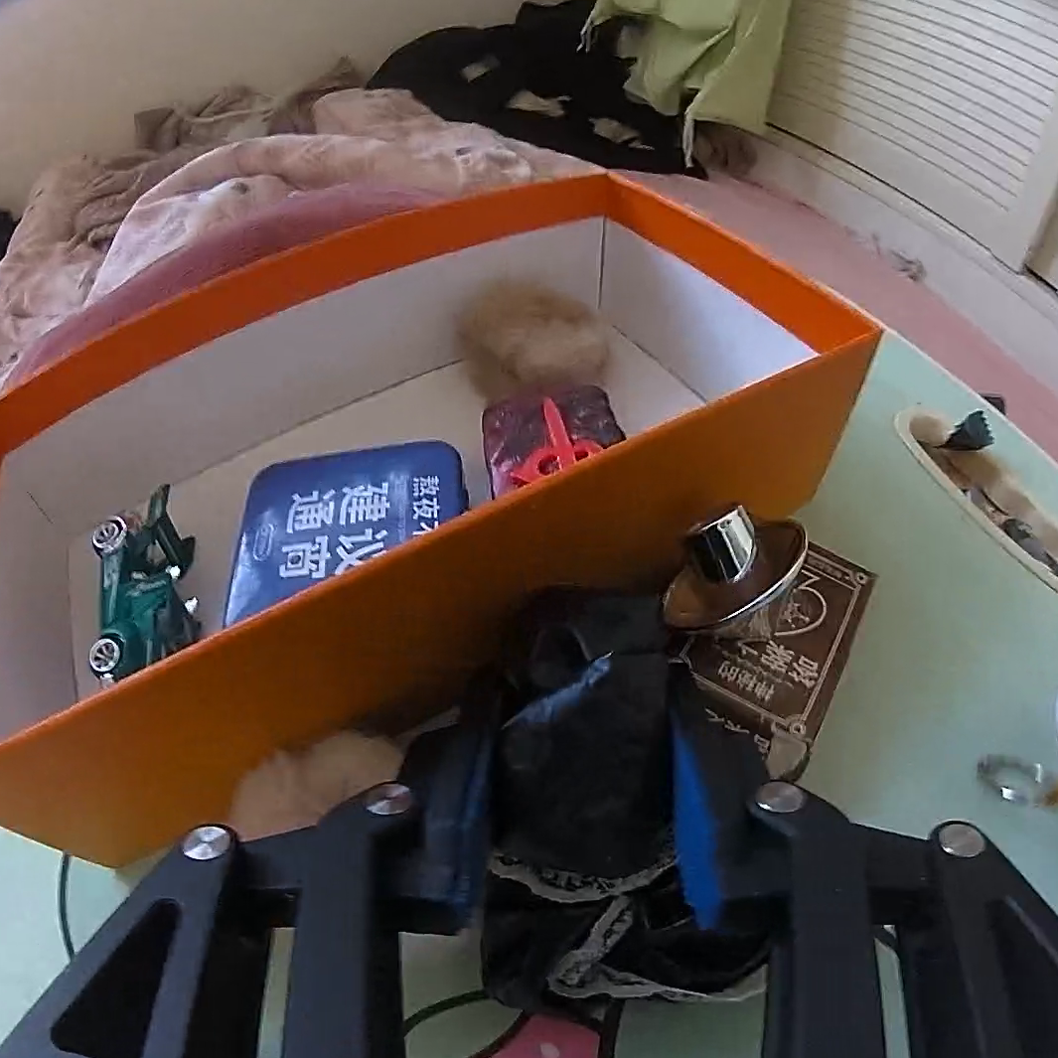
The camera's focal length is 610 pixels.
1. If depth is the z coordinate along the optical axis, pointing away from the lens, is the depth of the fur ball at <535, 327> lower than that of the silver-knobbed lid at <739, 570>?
no
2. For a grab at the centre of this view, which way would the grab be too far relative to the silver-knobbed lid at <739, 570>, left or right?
left
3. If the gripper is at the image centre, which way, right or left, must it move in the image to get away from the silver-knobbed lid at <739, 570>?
left
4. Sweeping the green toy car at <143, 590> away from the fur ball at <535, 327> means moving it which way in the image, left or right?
left
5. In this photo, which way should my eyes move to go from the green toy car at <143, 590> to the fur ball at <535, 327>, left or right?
right
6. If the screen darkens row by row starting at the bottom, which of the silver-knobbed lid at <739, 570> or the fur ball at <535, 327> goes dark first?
the silver-knobbed lid
